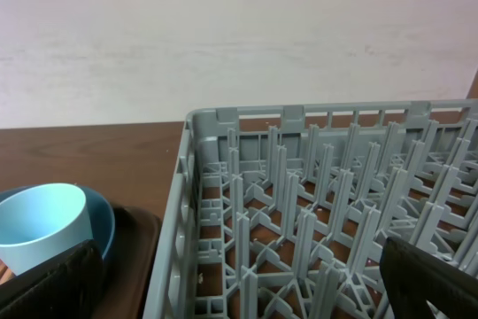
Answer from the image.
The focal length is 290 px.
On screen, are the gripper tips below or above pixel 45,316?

Above.

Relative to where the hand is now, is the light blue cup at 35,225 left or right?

Left.

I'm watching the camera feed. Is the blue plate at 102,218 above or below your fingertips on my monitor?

Above.

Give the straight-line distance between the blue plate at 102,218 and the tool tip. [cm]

Approximately 25.0cm.

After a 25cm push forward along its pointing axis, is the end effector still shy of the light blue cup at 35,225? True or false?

False

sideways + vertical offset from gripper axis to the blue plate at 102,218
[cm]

Left 14.0cm, down 11.1cm.

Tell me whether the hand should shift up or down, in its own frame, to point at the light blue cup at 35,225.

Down.

